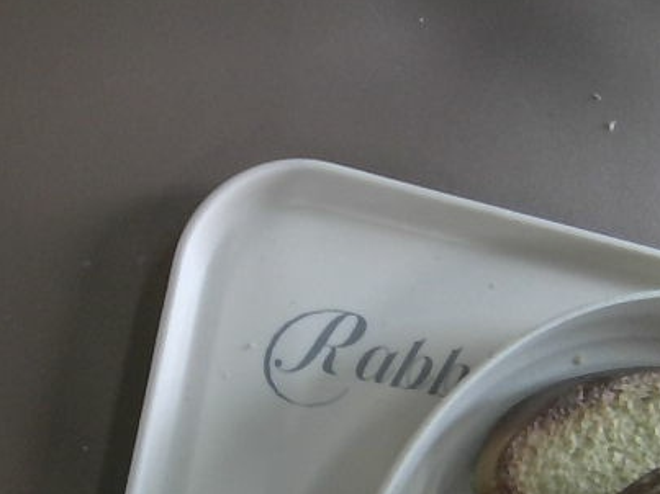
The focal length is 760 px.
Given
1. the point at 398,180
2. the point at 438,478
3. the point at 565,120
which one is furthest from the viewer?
the point at 565,120

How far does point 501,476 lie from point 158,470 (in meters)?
0.085

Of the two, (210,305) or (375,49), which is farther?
(375,49)

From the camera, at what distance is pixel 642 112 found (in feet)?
0.839

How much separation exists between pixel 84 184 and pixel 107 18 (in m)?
0.047

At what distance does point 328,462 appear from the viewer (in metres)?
0.203

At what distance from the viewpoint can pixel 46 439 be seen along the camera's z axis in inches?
7.27

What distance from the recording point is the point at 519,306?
0.750 feet

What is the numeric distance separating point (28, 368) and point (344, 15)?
0.134 m

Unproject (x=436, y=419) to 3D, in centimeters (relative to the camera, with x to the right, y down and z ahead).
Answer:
(2.5, 4.1, 17.8)

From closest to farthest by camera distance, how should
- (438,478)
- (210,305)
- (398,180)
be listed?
1. (438,478)
2. (210,305)
3. (398,180)

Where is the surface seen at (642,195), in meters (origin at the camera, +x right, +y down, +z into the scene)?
(0.099, -0.016, 0.250)

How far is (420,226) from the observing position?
0.731 ft

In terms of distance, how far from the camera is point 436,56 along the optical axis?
237mm

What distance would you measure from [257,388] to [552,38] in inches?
5.71

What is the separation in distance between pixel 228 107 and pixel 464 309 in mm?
89

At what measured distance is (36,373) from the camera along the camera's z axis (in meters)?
0.187

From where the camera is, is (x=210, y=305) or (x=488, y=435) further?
(x=210, y=305)

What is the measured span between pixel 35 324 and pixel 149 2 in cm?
9.4

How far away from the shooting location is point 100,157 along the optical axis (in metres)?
0.202

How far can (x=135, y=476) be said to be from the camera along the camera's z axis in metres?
0.186

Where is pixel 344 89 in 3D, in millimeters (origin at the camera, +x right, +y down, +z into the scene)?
(4, -46, 226)
